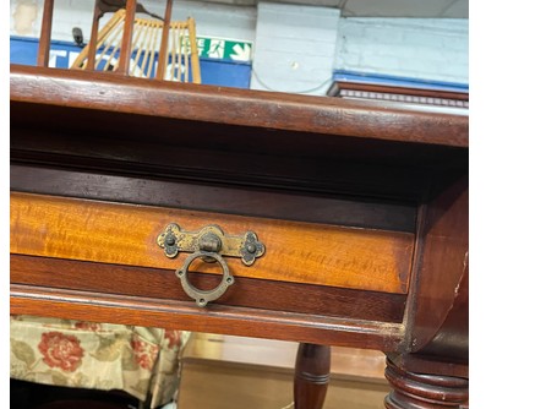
Query: Give the 3D distance separating the spot at 135,260 and the drawer front at 149,222.
A. 3.8 centimetres
B. 2.2 centimetres
C. 1.2 centimetres
D. 0.7 centimetres
Result: A
Query: Please compute the straight-line distance between the spot at 413,393 and the spot at 312,126.
A. 25.9 centimetres
B. 13.2 centimetres
Result: A
Query: i need the depth for the drawer front
A. 24.4 centimetres
B. 40.0 centimetres
C. 14.9 centimetres
D. 65.4 centimetres
Result: D
Query: please estimate depth for the spot at 312,126
A. 103.9 centimetres
B. 33.4 centimetres
C. 58.9 centimetres
D. 18.9 centimetres
Result: C
